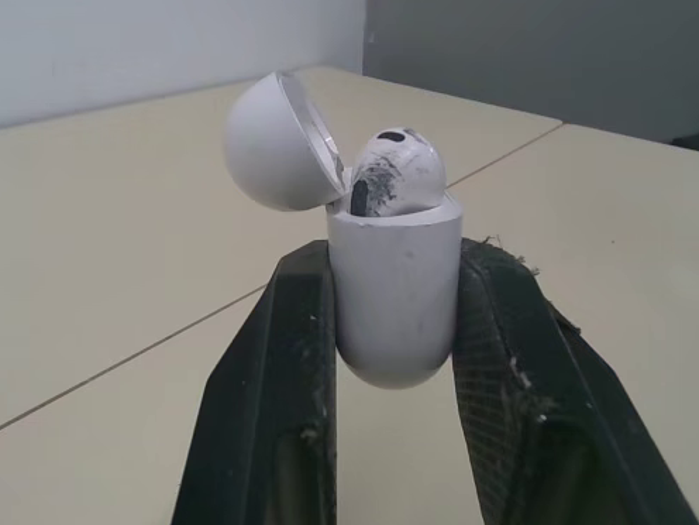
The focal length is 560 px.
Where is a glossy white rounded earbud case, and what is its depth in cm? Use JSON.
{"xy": [393, 232], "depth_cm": 7.3}
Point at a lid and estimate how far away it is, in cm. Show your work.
Position in the image: (283, 163)
Opposite edges: (247, 91), (308, 208)
Apparent span = √((308 - 247)² + (208 - 91)²) = 132 px
Real span ≈ 1.9 cm
Distance = focal length · real span / apparent span = 560 · 1.9 / 132 = 8.1 cm
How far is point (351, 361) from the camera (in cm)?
8.3
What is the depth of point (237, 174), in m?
0.081
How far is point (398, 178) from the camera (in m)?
0.075
